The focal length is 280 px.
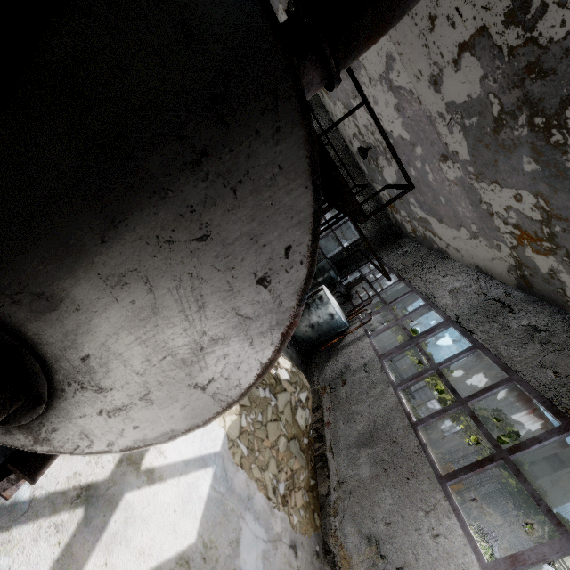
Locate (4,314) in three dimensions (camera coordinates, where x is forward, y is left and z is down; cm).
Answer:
(181, 178, 19)

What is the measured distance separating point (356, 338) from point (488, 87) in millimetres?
7990

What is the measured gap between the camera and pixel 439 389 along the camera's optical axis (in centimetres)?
4719

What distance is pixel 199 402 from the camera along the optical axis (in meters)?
2.01

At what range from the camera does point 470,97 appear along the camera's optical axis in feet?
17.2

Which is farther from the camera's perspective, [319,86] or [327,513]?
[327,513]

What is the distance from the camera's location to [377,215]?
1634 cm

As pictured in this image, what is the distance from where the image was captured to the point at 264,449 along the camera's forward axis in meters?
5.66

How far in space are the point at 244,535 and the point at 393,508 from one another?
9.72 ft

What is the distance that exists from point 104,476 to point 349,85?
12219 millimetres

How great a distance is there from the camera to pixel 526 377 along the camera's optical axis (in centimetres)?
588

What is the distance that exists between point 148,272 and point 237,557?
14.5ft

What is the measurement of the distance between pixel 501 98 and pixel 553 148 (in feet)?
3.76

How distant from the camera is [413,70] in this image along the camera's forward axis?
6.28 meters

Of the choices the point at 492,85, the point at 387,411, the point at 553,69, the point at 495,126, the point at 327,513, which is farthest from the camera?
the point at 387,411

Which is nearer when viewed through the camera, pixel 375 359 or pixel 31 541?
pixel 31 541

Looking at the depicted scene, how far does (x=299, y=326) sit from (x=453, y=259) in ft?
21.3

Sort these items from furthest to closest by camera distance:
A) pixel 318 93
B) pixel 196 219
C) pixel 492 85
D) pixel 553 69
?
pixel 318 93 → pixel 492 85 → pixel 553 69 → pixel 196 219

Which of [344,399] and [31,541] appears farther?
[344,399]

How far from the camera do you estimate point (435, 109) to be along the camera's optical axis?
638cm

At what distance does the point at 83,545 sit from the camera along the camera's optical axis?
2635mm

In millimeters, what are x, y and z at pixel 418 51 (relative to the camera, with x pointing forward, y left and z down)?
(5770, -2695, -4733)

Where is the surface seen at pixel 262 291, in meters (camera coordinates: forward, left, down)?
(1.72, 0.14, 0.04)
